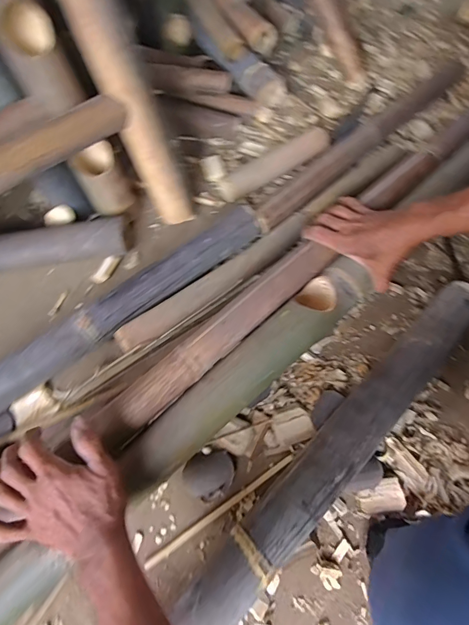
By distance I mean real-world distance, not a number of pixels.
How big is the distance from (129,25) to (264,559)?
27.60 inches

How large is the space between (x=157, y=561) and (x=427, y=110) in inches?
39.00

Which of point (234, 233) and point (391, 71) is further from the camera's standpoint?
point (391, 71)

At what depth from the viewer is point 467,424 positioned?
57.1cm

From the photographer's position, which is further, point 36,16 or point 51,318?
point 51,318

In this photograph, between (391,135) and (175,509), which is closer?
(175,509)

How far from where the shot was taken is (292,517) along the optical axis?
46.5 centimetres

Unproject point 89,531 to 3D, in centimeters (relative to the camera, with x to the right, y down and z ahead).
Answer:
(-15.0, 22.1, 39.5)

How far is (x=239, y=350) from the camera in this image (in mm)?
520

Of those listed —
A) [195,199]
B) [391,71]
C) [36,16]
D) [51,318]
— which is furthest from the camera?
[391,71]

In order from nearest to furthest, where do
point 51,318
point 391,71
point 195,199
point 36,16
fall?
point 36,16 → point 51,318 → point 195,199 → point 391,71

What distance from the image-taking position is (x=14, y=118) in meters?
0.50

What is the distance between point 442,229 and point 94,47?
0.52 metres

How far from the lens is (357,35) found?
90.4 cm

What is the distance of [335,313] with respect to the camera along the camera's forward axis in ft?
1.81

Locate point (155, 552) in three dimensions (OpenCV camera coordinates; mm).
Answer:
(-105, 305, 507)

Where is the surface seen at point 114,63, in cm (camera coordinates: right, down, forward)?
(-17.3, -35.7, 48.4)

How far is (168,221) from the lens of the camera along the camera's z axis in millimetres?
697

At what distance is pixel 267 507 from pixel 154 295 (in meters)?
0.33

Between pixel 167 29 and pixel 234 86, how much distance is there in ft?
0.71

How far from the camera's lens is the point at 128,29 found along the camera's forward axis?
18.57 inches

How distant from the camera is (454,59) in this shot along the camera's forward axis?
896mm

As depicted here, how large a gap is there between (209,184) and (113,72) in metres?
0.30
